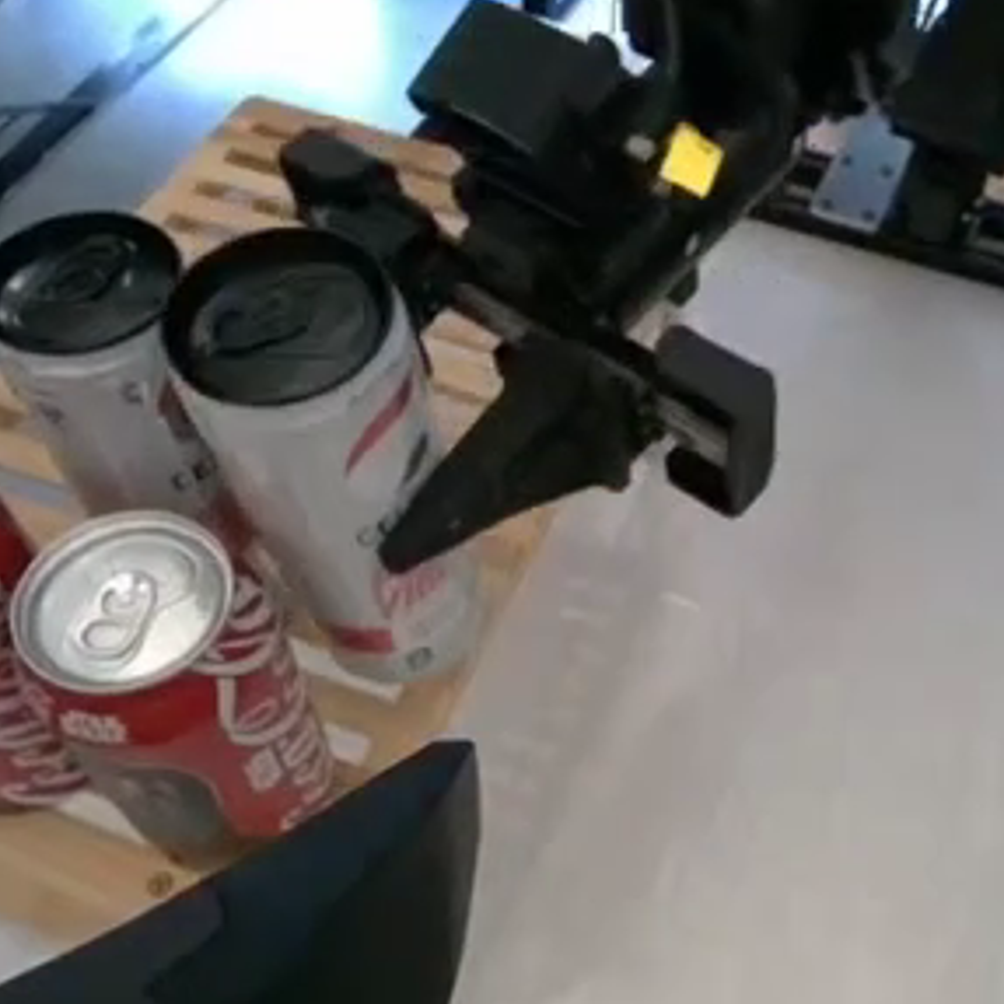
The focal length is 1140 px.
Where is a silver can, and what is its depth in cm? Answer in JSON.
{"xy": [78, 278], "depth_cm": 30.3}
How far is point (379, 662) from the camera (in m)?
0.38
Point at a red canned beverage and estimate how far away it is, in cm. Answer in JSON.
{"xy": [148, 627], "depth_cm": 27.9}
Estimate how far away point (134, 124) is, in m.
2.11
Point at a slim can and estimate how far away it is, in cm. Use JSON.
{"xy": [299, 355], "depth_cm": 28.7}
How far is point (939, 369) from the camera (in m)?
0.75
